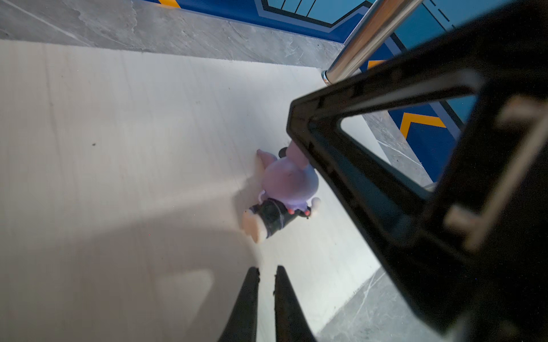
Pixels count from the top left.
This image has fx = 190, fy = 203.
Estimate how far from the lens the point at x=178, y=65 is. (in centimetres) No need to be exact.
The depth is 14 cm.

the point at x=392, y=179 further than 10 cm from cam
No

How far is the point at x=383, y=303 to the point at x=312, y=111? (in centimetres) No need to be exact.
roughly 25 cm

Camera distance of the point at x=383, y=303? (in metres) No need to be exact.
The camera is 0.22 m from the point at x=383, y=303.

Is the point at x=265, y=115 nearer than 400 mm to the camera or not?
Yes

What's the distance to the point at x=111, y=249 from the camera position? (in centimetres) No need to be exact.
It's roughly 9 cm from the lens.

